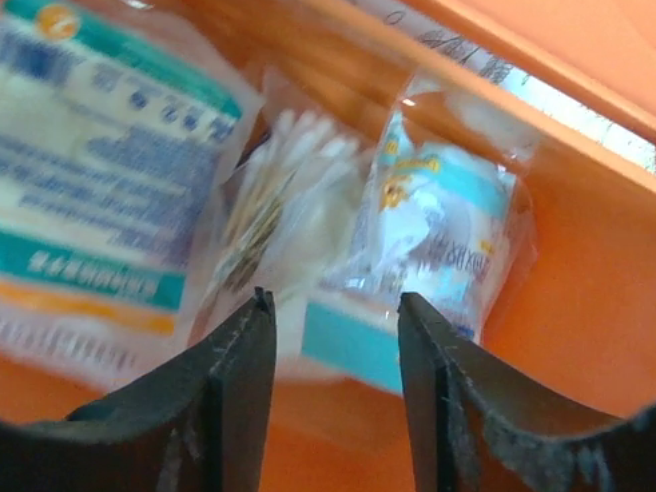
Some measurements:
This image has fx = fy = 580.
The camera is separated from the spot at pixel (x=270, y=235) by 200mm.
Between the small bandage packet at (x=442, y=235) and the spot at pixel (x=197, y=431), the one that lies farther from the camera is the small bandage packet at (x=442, y=235).
The z-distance from the camera to the box at (x=623, y=269) is 175mm.
